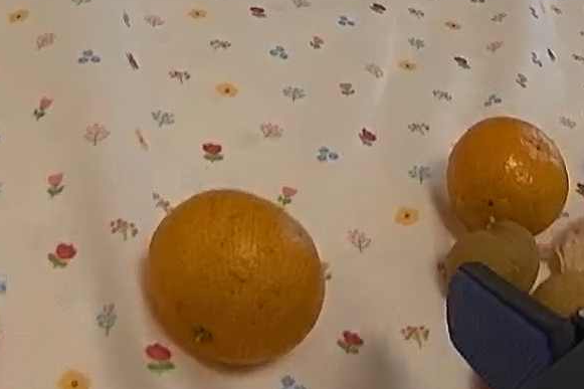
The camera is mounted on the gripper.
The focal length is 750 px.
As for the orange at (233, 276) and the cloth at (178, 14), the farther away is the cloth.
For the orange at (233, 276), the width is 1.7 in.
